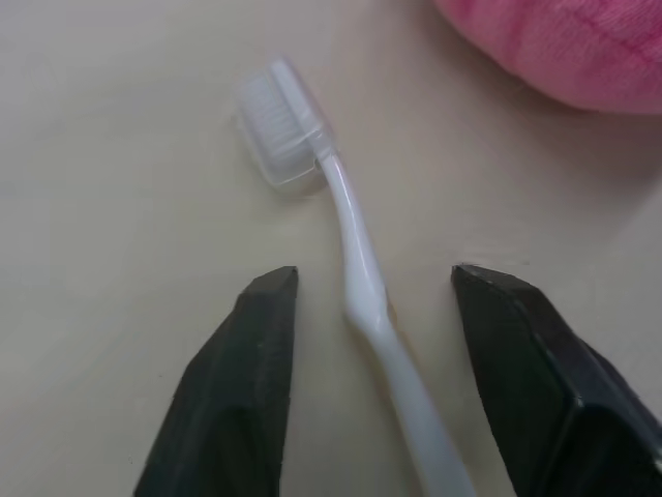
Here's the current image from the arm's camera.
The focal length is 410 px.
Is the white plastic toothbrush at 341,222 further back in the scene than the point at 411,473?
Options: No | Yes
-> Yes
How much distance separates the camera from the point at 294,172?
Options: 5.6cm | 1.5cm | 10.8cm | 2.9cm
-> 10.8cm
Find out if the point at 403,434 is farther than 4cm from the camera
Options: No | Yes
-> Yes
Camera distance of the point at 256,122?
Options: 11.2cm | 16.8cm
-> 11.2cm
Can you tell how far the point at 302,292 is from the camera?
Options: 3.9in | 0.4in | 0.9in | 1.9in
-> 3.9in
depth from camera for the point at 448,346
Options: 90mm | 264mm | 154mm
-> 90mm
